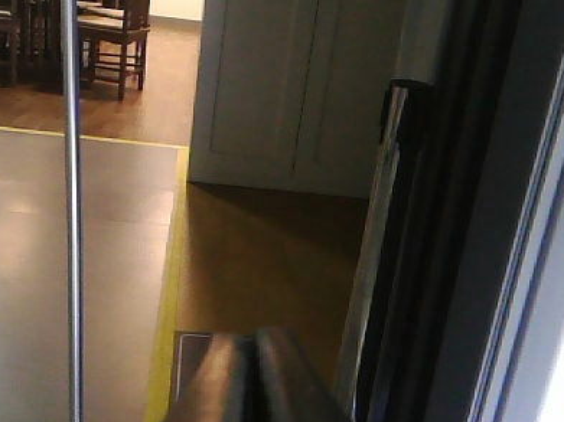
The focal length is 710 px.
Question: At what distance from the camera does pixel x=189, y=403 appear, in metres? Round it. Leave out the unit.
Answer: 0.1

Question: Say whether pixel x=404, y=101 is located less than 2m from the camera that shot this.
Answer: Yes.

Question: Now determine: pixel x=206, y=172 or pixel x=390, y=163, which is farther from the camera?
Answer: pixel x=206, y=172

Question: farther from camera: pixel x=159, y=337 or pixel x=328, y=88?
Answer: pixel x=328, y=88

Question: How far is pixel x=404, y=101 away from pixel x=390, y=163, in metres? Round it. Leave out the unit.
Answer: 0.1

